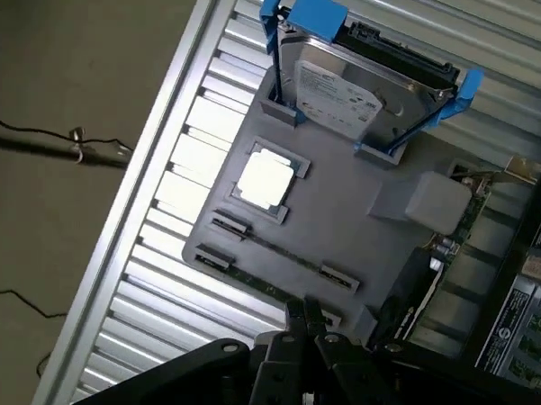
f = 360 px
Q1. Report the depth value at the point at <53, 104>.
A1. 121 cm

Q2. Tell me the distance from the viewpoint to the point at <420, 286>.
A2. 25 cm

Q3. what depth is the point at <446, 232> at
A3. 19 cm

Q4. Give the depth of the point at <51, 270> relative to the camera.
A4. 124 cm

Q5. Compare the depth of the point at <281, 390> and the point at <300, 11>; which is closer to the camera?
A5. The point at <281, 390>

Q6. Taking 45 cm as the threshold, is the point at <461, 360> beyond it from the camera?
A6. No

